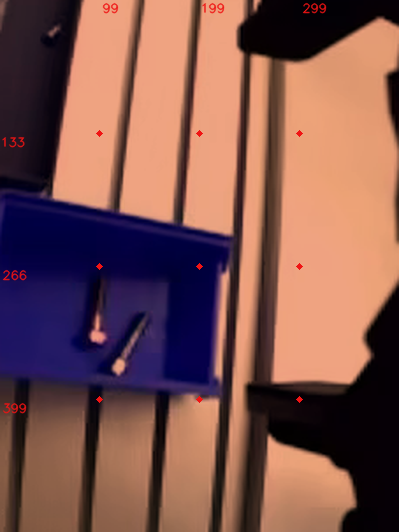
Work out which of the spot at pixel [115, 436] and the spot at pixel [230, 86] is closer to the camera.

the spot at pixel [115, 436]

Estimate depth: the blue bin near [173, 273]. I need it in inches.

18.8 in

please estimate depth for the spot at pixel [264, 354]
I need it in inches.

19.8 in

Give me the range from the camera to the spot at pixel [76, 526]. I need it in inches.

16.6 in

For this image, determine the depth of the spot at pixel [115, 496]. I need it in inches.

17.2 in

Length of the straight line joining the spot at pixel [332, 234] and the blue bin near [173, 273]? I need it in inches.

5.8 in

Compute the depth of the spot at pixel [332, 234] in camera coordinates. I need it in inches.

21.4 in

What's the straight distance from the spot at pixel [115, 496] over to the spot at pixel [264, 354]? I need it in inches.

6.0 in

